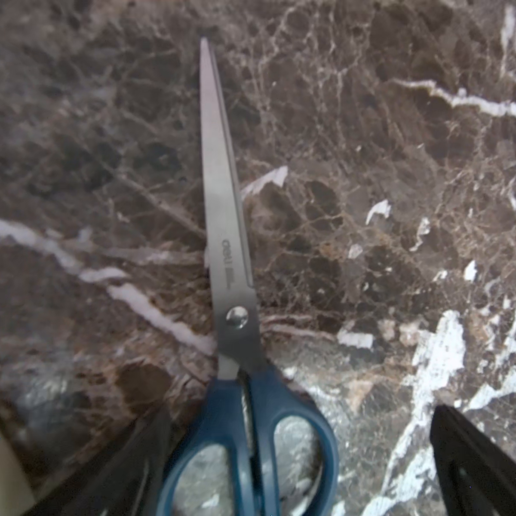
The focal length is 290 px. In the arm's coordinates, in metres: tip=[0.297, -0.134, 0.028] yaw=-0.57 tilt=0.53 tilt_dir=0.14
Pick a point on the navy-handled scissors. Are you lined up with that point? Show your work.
Navy-handled scissors: pixel (217, 427)
Spot straight below the gripper: (287, 403)
Gap right in the image ≈ -0.025 m
Gap up in the image ≈ -0.002 m
Image right, in the arm's axes = (cos(yaw), sin(yaw)) = (cos(-0.57), sin(-0.57)) = (0.842, -0.540)
Image up, in the arm's axes = (-sin(yaw), cos(yaw)) = (0.540, 0.842)
Move = gap right × image right + gap up × image up = -0.025 × (0.842, -0.540) + (-0.002) × (0.540, 0.842) = (-0.022, 0.012) m
Target = tip + move = (0.297, -0.134) + (-0.022, 0.012) = (0.275, -0.122) m
Distance to move = √((-0.022)² + 0.012²) = 0.025 m
Lined up (within 0.02 m)? 0.025 ≥ 0.02, so no
